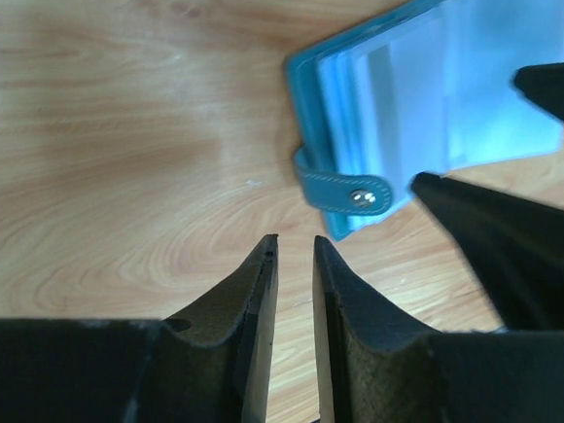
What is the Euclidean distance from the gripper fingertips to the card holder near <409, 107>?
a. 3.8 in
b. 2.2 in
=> a. 3.8 in
